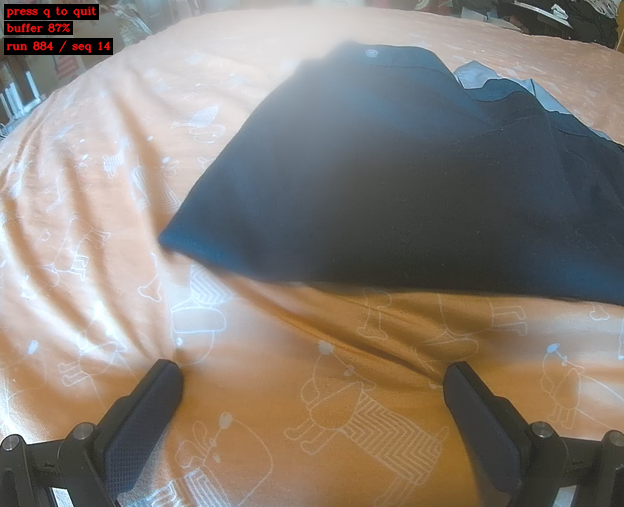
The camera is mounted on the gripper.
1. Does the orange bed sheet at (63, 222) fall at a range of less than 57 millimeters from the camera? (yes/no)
No
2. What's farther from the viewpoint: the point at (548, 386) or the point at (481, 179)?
point at (481, 179)
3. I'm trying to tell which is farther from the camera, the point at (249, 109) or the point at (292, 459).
point at (249, 109)
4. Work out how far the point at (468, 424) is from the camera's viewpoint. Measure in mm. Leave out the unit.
76
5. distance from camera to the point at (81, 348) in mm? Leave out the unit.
100
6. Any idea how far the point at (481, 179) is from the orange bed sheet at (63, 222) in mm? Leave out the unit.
233
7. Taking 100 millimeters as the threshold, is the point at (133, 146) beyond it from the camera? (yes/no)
Yes
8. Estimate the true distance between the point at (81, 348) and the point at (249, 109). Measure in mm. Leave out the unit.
201
